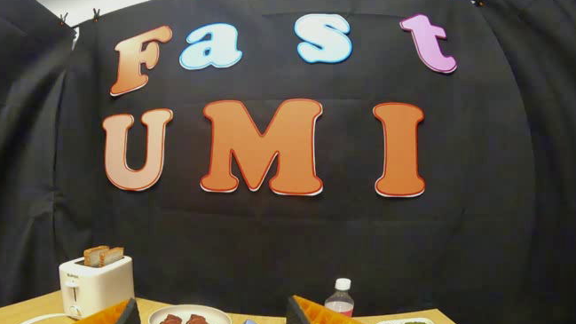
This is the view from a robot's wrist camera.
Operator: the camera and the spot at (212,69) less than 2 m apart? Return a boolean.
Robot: True
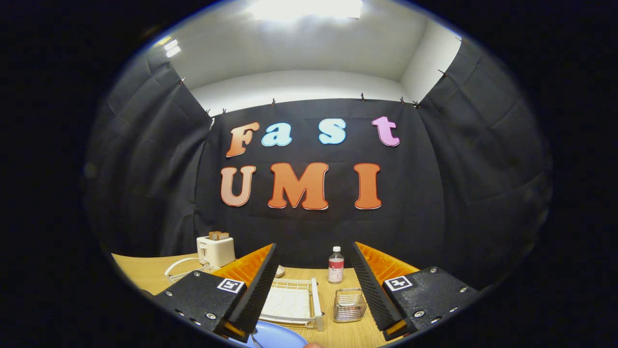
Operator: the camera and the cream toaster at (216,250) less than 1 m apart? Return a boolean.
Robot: True
